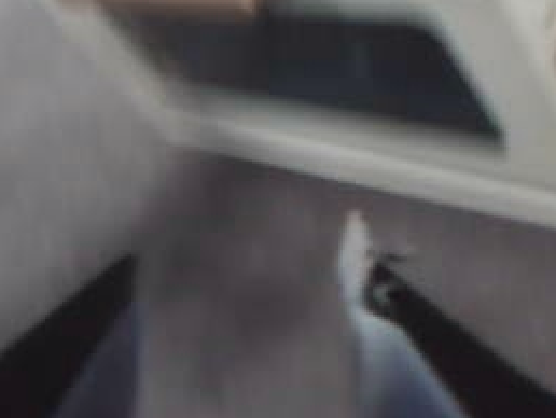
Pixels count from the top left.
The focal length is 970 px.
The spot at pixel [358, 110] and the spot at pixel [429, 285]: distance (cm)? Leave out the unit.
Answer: 9.1
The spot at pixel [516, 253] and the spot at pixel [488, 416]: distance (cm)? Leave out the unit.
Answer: 37.0
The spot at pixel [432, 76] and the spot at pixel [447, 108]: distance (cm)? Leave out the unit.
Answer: 2.0
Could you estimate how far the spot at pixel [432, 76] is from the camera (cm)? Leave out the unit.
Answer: 37.6
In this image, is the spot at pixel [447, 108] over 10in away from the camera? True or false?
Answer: True.
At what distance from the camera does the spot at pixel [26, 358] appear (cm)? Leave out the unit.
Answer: 9.9
